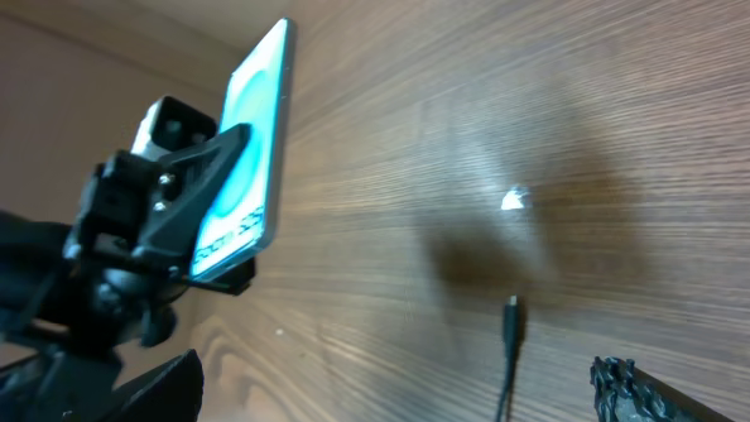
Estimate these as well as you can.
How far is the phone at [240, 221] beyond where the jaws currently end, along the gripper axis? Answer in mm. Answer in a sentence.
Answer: Along where the gripper points, the separation between its tips and the phone at [240, 221] is 104 mm.
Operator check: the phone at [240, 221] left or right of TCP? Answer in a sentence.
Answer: Compared with the jaws, the phone at [240, 221] is off to the left.
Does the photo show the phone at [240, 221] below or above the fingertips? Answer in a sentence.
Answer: In the photo, the phone at [240, 221] is above the fingertips.
